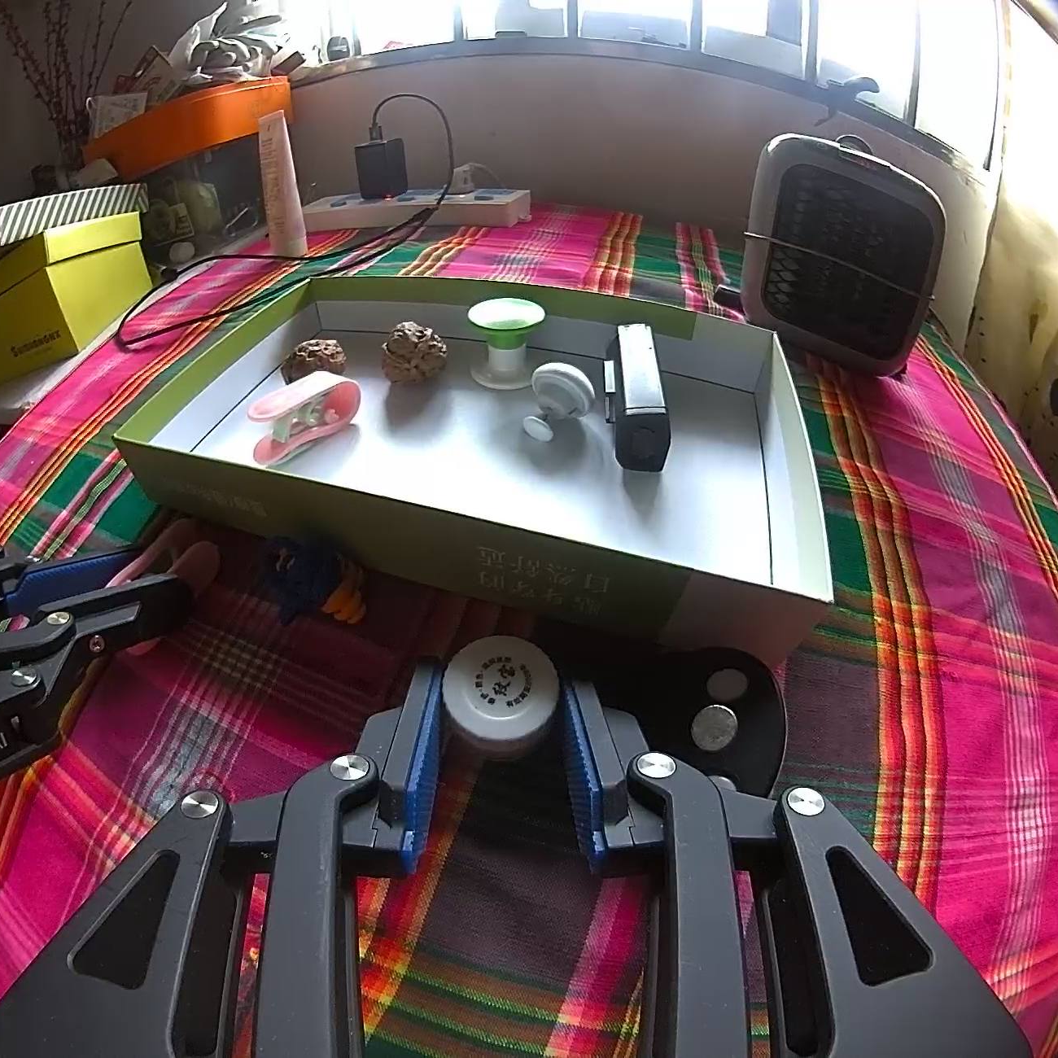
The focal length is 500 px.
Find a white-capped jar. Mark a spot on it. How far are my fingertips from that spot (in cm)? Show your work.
Where the fingertips would meet: pixel (499, 683), depth ≈ 12.9 cm
White-capped jar: pixel (500, 698), depth ≈ 10.6 cm
Ahead = object depth - fingertip depth = 10.6 - 12.9 = -2.3 cm
Right of the fingertips ≈ 0.0 cm
Down from the fingertips ≈ -0.3 cm
Total distance = √(ahead² + right² + down²) = √((-2.3)² + 0.0² + (-0.3)²) = 2.3 cm
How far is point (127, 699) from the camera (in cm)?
12.1
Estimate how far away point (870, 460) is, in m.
0.182
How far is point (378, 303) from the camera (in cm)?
23.3
